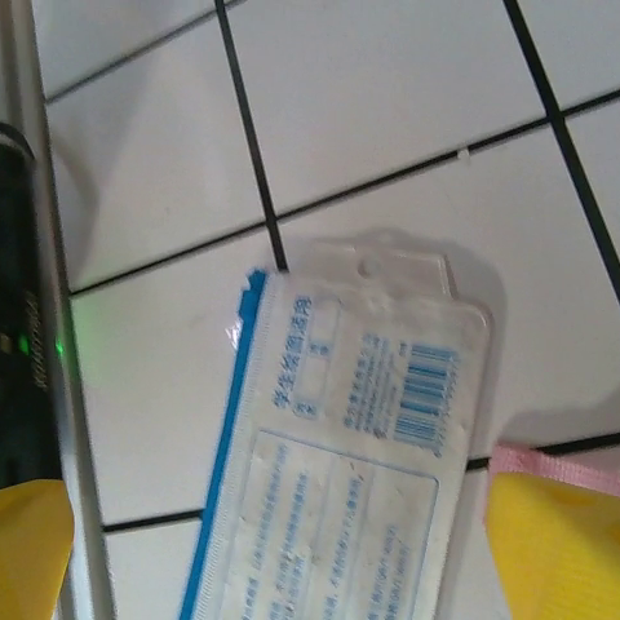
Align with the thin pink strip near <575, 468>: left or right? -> My answer: right.
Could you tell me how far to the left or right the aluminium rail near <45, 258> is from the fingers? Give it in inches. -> Maybe 4.0 inches left.
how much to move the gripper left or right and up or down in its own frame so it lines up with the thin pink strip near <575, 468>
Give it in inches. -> The gripper should go 3.5 inches right and 1.3 inches down.
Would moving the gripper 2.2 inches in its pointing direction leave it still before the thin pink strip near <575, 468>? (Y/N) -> N
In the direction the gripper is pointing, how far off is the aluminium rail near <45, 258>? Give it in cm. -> Approx. 15.2 centimetres.
